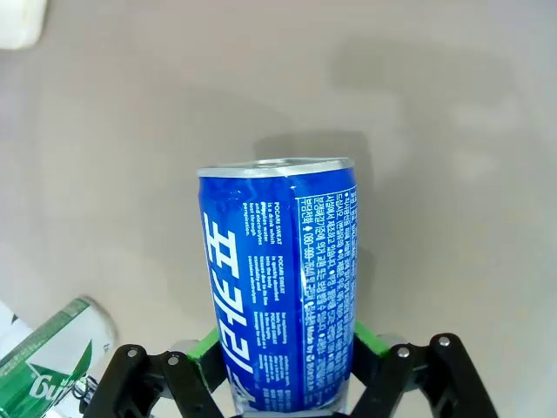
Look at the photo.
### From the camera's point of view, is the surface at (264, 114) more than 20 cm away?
no

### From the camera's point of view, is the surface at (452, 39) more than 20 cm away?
no

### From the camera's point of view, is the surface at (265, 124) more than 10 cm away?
yes

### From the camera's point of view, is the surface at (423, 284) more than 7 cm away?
yes

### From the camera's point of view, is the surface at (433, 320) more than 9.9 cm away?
yes

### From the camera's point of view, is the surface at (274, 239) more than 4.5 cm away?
yes

